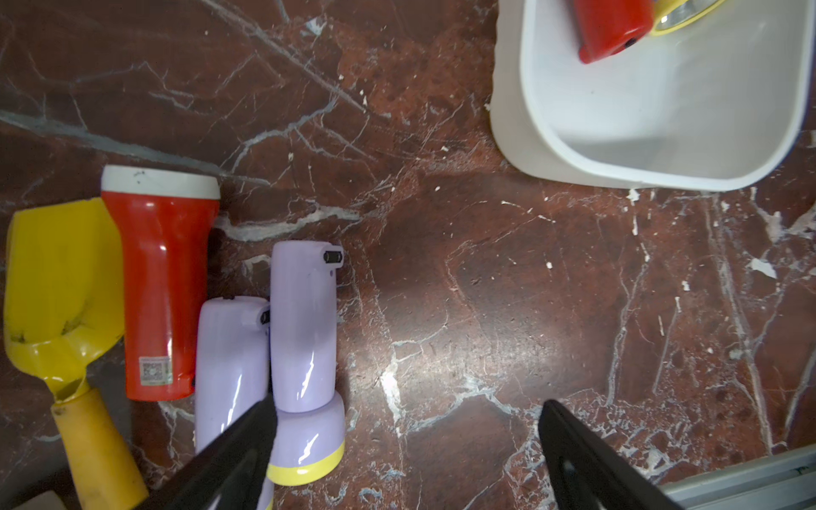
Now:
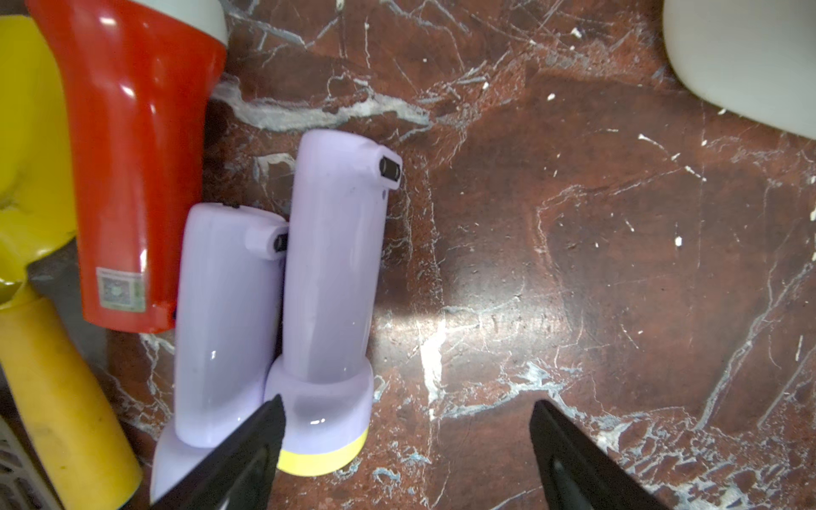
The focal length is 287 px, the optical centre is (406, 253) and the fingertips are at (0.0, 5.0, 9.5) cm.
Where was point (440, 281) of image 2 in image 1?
[386, 324]
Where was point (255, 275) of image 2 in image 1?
[249, 342]
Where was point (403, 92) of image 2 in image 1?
[339, 202]
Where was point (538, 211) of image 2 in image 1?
[446, 262]
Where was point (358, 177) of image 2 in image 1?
[311, 267]
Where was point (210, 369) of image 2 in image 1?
[222, 416]
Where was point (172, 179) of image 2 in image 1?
[189, 289]
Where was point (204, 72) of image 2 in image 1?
[207, 220]
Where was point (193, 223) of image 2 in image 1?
[204, 315]
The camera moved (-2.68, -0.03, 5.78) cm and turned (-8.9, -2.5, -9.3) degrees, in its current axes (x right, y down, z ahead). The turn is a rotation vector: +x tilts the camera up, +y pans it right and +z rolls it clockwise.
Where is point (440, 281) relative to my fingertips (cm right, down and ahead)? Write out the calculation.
Same point in image 1: (386, 324)
Lens distortion: small
Without the rotation = (386, 324) rotated by (8.9, 2.5, 9.3) degrees = (392, 275)
Parallax in x = 392 - 440 = -48 px
Pixels from centre = 392 - 406 = -14 px
Depth = (focal length * move right - pixels from centre * move ahead) / parallax = (287 * (-2.68) - (-14) * 5.78) / (-48) = (-769.16 - (-80.92)) / (-48) = -688.24 / (-48) = 14.3 cm
Right of the camera = (x - centre x) * depth / focal length = (440 - 406) * 14.3 / 287 = 1.7 cm
Down from the camera = (y - centre y) * depth / focal length = (281 - 253) * 14.3 / 287 = 1.4 cm
From the fingertips = (right, down, depth) - fingertips = (1.7, 1.4, 14.3) - (0.0, 5.0, 9.5) = (1.7, -3.6, 4.8) cm
Would the fingertips close on that exact spot? no
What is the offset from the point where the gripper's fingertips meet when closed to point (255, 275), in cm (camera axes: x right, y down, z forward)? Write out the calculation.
Same point in image 1: (249, 342)
Lens distortion: small
Without the rotation = (249, 342) rotated by (8.9, 2.5, 9.3) degrees = (261, 270)
Parallax in x = 261 - 255 = 6 px, too small to triangulate
Depth: about 10.6 cm
Right of the camera = (x - centre x) * depth / focal length = (255 - 406) * 10.6 / 287 = -5.6 cm
Down from the camera = (y - centre y) * depth / focal length = (275 - 253) * 10.6 / 287 = 0.8 cm
From the fingertips = (right, down, depth) - fingertips = (-5.6, 0.8, 10.6) - (0.0, 5.0, 9.5) = (-5.6, -4.2, 1.1) cm
Would the fingertips close on that exact spot? no
